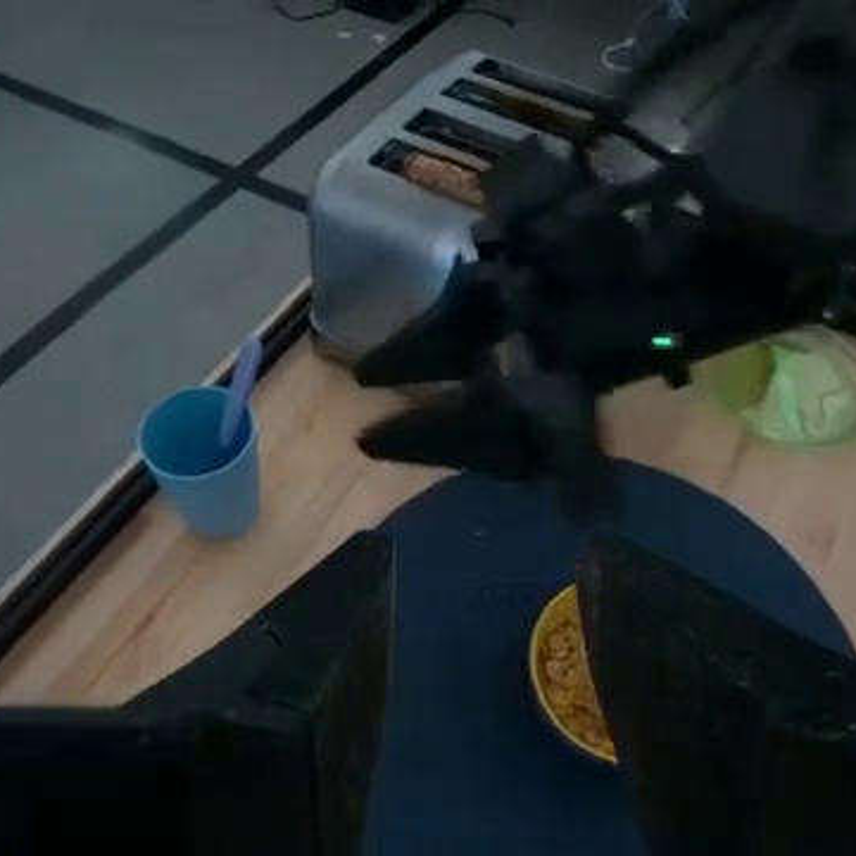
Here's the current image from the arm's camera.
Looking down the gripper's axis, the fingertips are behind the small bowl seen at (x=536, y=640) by 0.320 metres.
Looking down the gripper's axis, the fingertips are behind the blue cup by 0.371 metres.
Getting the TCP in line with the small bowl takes 0.057 metres to the right and 0.235 metres down.
